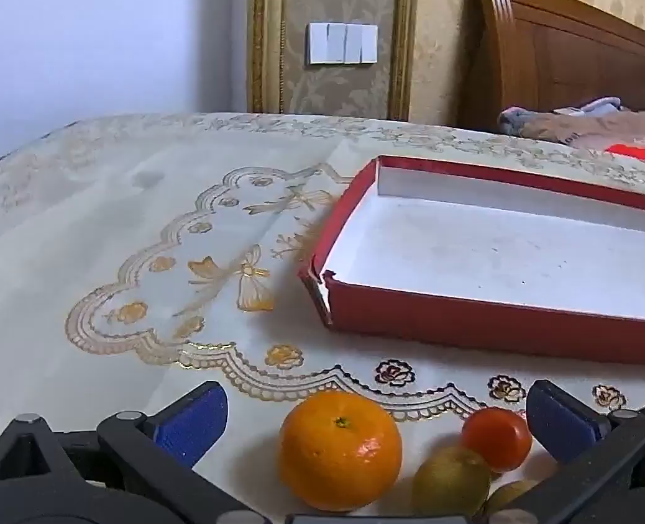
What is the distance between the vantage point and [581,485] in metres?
0.062

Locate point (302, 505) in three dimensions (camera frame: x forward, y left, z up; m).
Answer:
(0.152, 0.009, -0.088)

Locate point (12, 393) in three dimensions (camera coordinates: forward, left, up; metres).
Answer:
(0.192, 0.160, -0.065)

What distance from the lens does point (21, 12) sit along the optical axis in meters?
0.609

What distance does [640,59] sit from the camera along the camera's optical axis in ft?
5.158

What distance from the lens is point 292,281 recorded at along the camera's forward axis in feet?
0.913

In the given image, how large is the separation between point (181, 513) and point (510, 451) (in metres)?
0.134

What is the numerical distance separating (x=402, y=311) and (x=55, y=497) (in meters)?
0.179

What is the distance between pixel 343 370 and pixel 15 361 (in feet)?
0.596

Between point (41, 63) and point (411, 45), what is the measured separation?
0.833m

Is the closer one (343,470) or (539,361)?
(343,470)

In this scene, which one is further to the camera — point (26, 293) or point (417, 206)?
point (417, 206)

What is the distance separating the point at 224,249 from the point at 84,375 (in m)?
0.139

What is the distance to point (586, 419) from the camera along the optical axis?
0.094 m

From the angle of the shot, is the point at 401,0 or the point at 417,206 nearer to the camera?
the point at 417,206

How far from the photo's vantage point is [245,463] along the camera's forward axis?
0.169 meters

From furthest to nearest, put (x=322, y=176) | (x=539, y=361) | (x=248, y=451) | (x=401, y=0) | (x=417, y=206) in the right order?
(x=401, y=0)
(x=322, y=176)
(x=417, y=206)
(x=539, y=361)
(x=248, y=451)

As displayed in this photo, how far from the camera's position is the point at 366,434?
0.146 metres

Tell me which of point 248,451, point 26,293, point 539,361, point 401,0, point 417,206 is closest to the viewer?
point 248,451

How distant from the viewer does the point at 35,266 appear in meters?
0.296

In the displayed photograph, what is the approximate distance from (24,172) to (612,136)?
132.2 centimetres

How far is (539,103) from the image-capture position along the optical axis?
4.052 feet

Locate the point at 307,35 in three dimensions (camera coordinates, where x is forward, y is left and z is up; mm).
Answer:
(912, 42, 482)
